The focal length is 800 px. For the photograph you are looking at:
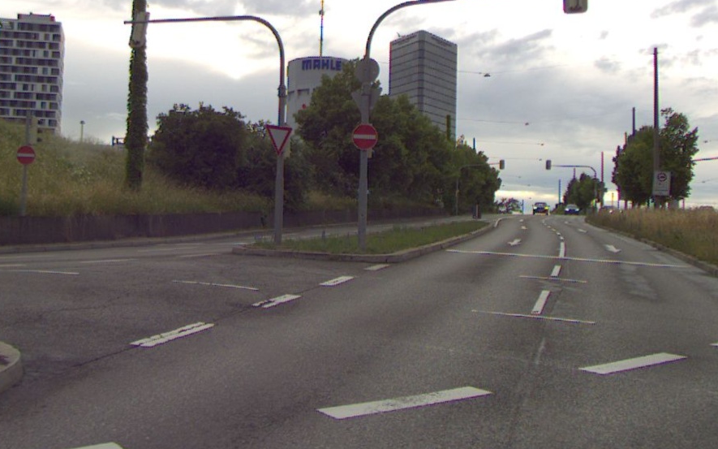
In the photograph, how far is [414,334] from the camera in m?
8.97

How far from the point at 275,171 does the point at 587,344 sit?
1329 inches

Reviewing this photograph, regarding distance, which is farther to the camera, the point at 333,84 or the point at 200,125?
the point at 333,84

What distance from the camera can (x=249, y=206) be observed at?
37341 mm

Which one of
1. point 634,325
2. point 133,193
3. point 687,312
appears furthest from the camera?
point 133,193

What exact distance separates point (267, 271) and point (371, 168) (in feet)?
150

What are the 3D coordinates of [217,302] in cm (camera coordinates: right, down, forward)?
(-187, 98, 1036)

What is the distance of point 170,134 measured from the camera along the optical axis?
3633cm

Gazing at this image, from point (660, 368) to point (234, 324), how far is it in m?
4.18

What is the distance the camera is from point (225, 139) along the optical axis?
37346 millimetres

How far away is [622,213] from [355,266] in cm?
3891

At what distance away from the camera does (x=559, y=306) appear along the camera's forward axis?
38.7 ft

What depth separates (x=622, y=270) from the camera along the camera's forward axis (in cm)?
1807

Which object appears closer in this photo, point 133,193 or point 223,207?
point 133,193

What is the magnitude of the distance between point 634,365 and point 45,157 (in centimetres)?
2726

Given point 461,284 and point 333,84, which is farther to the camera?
point 333,84

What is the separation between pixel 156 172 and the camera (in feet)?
122

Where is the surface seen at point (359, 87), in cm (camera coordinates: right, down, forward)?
(-11, -952, 5858)

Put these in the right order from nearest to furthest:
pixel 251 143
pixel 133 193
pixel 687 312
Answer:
pixel 687 312
pixel 133 193
pixel 251 143

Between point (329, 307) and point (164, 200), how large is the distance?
70.1ft

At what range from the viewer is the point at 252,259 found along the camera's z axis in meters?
15.9

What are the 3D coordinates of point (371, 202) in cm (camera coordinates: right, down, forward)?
(73, -163, 6149)

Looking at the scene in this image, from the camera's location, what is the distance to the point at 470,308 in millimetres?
10946
